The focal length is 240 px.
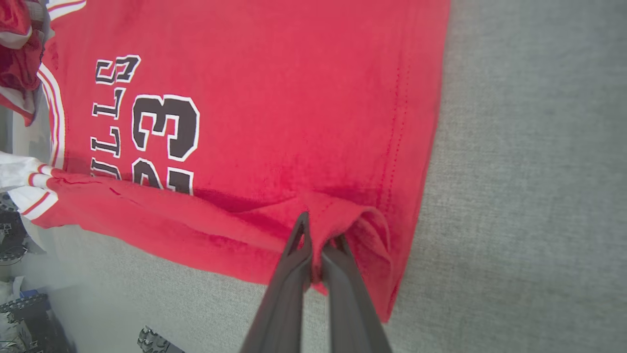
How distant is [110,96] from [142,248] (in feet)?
0.425

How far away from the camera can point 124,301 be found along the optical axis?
23.3cm

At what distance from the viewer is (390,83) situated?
3.96 inches

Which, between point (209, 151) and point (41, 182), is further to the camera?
point (41, 182)

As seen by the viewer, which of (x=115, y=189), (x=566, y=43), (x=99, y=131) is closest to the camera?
(x=566, y=43)

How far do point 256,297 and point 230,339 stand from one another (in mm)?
43

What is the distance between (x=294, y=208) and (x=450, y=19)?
10.5cm

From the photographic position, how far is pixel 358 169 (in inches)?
4.32

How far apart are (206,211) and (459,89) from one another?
0.465 feet

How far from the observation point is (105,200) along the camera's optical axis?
19.0 centimetres

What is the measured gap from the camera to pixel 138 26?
0.587ft

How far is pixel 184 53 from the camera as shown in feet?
0.513

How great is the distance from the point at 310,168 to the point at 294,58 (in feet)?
0.180

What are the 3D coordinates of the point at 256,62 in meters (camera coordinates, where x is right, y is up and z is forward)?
(-0.031, 0.073, 0.130)

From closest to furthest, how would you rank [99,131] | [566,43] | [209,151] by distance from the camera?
[566,43]
[209,151]
[99,131]

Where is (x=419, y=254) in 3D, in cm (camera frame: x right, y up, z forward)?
(4.5, -2.5, 10.4)

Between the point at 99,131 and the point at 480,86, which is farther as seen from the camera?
the point at 99,131

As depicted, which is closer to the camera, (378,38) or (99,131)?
(378,38)

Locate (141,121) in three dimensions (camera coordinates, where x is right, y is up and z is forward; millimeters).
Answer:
(-128, 55, 178)

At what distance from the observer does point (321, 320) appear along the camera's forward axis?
0.128m

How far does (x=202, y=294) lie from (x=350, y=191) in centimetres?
13.8

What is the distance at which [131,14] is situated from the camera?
182 mm

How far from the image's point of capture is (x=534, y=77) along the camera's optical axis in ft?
0.280
